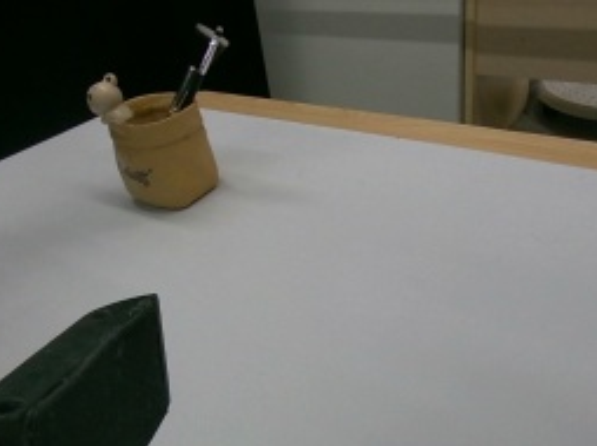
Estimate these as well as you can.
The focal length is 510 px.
To pick up the small tan cup near (168, 165), how wide is it across? Answer in inches. Format: JSON

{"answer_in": 2.9}

Distance of the small tan cup near (168, 165) from the lens? Answer in inches. Format: JSON

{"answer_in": 16.2}

